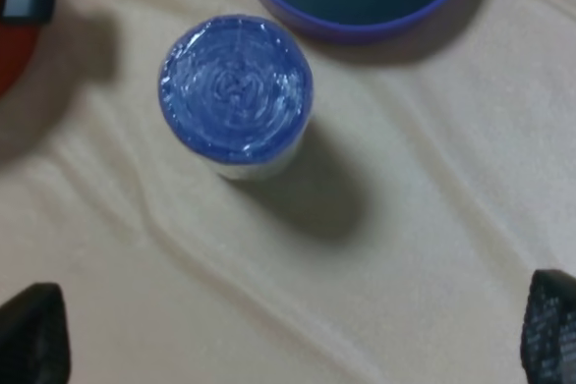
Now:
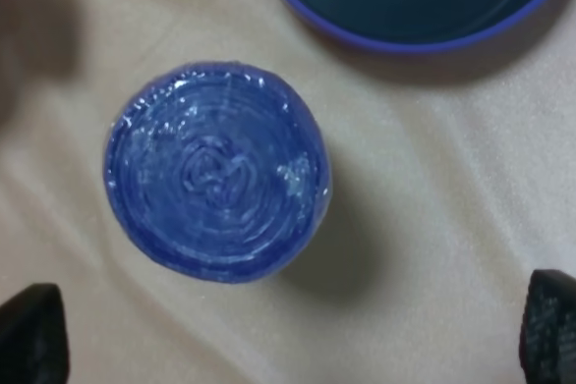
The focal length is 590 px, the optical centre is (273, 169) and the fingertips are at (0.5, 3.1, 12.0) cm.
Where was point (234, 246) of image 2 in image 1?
[251, 136]
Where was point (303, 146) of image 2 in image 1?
[292, 64]
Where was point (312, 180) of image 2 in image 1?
[301, 85]
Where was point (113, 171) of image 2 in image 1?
[166, 90]
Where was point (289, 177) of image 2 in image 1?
[285, 85]
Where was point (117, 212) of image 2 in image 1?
[169, 120]
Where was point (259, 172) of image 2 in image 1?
[265, 83]
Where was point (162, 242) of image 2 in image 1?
[201, 137]
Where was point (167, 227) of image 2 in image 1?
[204, 126]
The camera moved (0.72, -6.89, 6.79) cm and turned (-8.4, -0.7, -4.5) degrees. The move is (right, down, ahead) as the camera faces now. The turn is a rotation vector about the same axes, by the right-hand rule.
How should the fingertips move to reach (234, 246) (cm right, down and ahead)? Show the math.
In image 1: (251, 136)
Lens distortion: small
Without the rotation = (251, 136) rotated by (8.4, 0.7, 4.5) degrees = (264, 47)
Parallax in y = 47 − 246 = -199 px
Pixels from centre = 47 − 169 = -122 px
Depth = (focal length × move down − pixels from centre × move ahead) ÷ parallax = (590 × (-6.89) − (-122) × 6.79) ÷ (-199) = (-4065.1 − (-828.38)) ÷ (-199) = -3236.72 ÷ (-199) = 16.3 cm
Right of the camera = (x − centre x) × depth ÷ focal length = (234 − 273) × 16.3 ÷ 590 = -1.1 cm
Down from the camera = (y − centre y) × depth ÷ focal length = (246 − 169) × 16.3 ÷ 590 = 2.1 cm
From the fingertips = (right, down, depth) − fingertips = (-1.1, 2.1, 16.3) − (0.5, 3.1, 12.0) = (-1.6, -1.0, 4.3) cm
Between the fingers? no
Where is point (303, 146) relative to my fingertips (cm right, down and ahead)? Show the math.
In image 1: (292, 64)
Lens distortion: small
Without the rotation = (292, 64) rotated by (8.4, 0.7, 4.5) degrees = (312, -26)
Parallax in y = -26 − 146 = -172 px
Pixels from centre = -26 − 169 = -195 px
Depth = (focal length × move down − pixels from centre × move ahead) ÷ parallax = (590 × (-6.89) − (-195) × 6.79) ÷ (-172) = (-4065.1 − (-1324.05)) ÷ (-172) = -2741.05 ÷ (-172) = 15.9 cm
Right of the camera = (x − centre x) × depth ÷ focal length = (303 − 273) × 15.9 ÷ 590 = 0.8 cm
Down from the camera = (y − centre y) × depth ÷ focal length = (146 − 169) × 15.9 ÷ 590 = -0.6 cm
From the fingertips = (right, down, depth) − fingertips = (0.8, -0.6, 15.9) − (0.5, 3.1, 12.0) = (0.3, -3.7, 3.9) cm
Between the fingers? no
